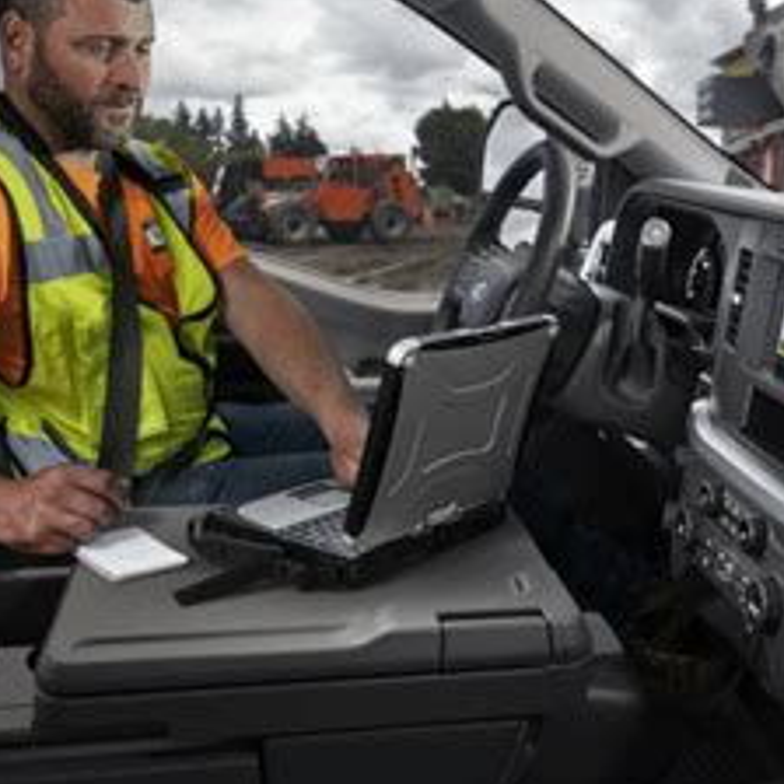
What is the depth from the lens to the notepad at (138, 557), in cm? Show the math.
Edges: (74, 555), (190, 560)
Real size parallel to the image plane ≈ 14.5 cm
Size in the image = √((190 - 74)² + (560 - 555)²) = 116 px
Focal length ≈ 1220 px
Depth = focal length × real size / size in the image = 1220 × 14.5 / 116 = 152.5 cm
